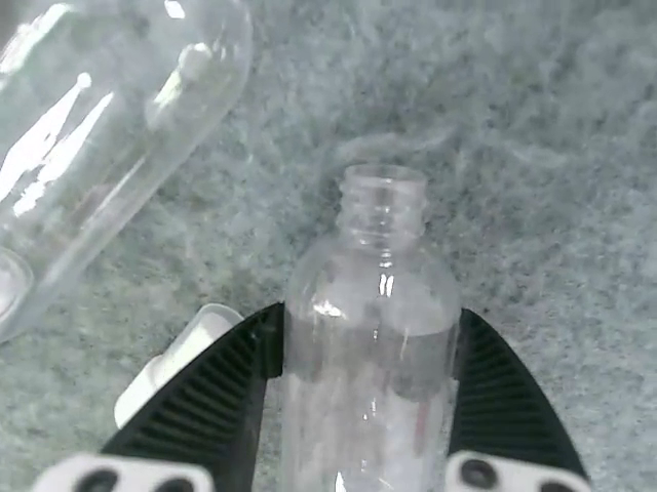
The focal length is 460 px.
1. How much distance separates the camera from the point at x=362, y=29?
Approximately 0.11 m.
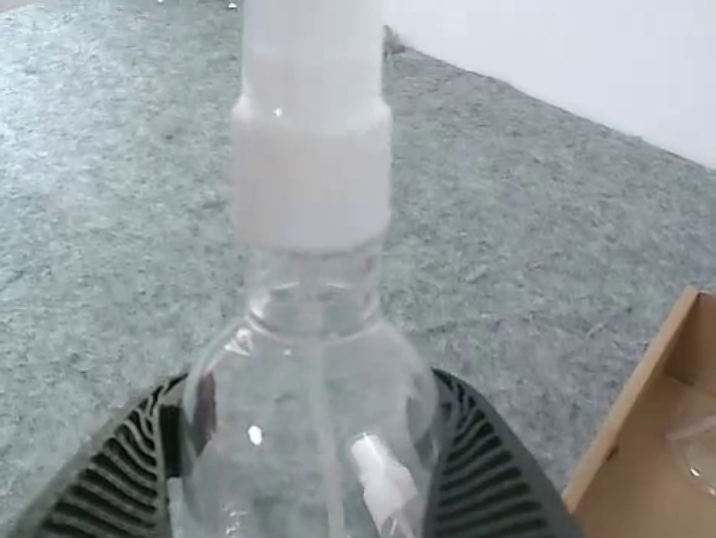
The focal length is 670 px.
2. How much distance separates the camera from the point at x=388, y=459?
Approximately 0.11 m.
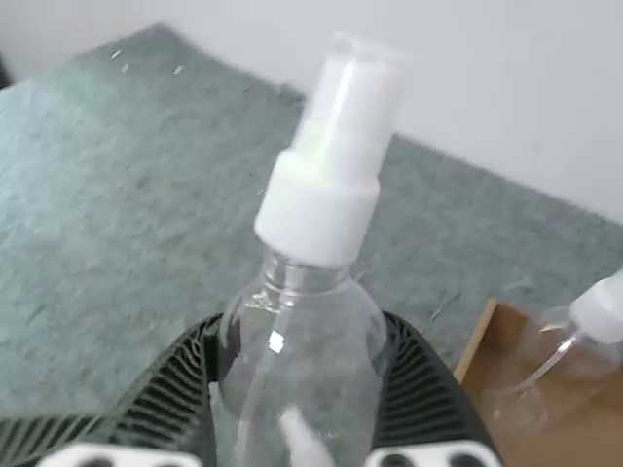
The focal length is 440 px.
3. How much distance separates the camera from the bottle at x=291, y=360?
Approximately 0.11 m.
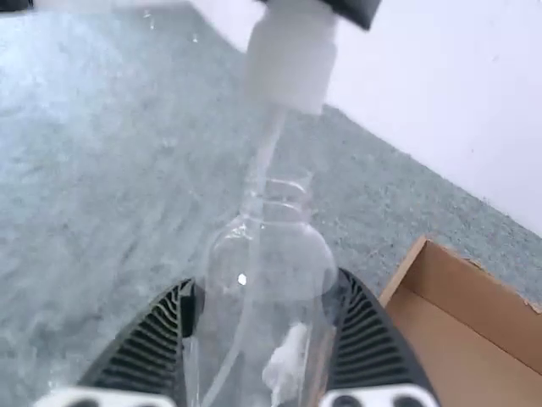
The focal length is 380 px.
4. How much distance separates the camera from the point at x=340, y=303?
Approximately 0.12 m.
